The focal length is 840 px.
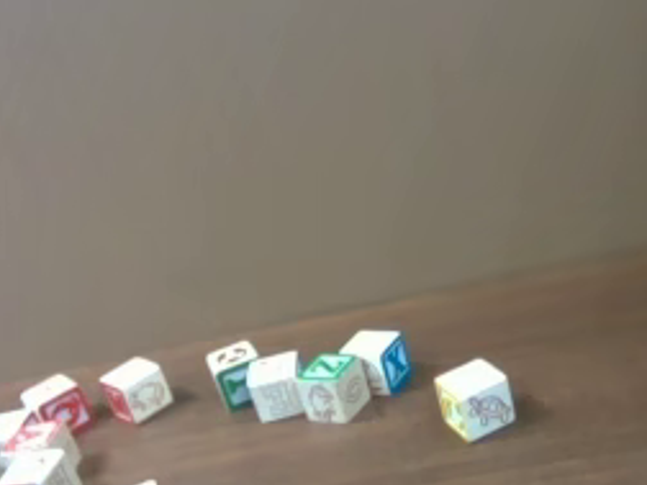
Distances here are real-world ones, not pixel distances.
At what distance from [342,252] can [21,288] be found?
0.244 meters

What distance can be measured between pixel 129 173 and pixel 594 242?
34.2cm

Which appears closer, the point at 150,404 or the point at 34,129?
the point at 150,404

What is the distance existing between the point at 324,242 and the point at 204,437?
178mm

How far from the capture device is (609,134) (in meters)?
0.578

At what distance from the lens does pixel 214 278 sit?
649mm

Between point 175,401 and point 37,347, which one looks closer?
point 175,401

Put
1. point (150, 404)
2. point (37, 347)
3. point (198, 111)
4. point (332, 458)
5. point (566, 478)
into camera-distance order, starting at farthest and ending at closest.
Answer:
point (37, 347) > point (198, 111) > point (150, 404) > point (332, 458) > point (566, 478)

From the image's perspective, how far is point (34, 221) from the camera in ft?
2.121

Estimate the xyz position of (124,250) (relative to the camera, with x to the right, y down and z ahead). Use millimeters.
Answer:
(-143, 7, 647)

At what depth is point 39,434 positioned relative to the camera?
522mm

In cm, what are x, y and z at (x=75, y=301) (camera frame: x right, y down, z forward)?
(-18.4, 4.6, 66.6)

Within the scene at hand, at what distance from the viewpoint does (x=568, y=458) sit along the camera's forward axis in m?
0.399

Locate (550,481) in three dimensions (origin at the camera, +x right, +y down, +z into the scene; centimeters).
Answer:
(11.0, 11.6, 38.6)

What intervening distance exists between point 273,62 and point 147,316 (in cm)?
22.1

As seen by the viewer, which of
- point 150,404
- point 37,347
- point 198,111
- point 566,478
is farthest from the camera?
point 37,347

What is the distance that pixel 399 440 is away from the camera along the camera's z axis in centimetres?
45.8

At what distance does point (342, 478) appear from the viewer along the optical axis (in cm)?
43.9

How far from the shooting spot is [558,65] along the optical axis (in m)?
0.565

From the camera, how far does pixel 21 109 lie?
2.019ft

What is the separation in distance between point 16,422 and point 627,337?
385mm

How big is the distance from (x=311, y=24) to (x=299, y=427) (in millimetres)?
265

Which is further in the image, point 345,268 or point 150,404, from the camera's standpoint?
point 345,268
